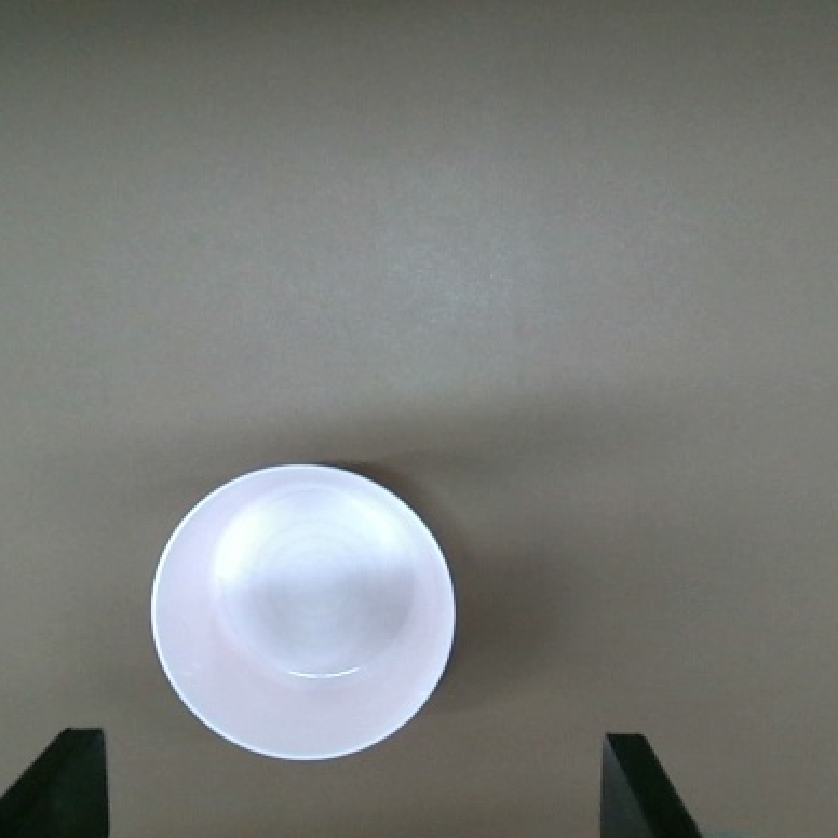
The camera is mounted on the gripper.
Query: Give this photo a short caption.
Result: Overhead view from a robot gripper
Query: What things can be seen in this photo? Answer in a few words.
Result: a round bowl, a plain surface, two dark gripper fingers
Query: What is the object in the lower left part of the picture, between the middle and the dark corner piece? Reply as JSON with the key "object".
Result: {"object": "bowl"}
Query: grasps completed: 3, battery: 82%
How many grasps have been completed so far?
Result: So far, 3 grasps have been completed.
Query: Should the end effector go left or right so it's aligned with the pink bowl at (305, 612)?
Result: left
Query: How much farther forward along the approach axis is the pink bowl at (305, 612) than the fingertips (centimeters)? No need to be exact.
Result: 21
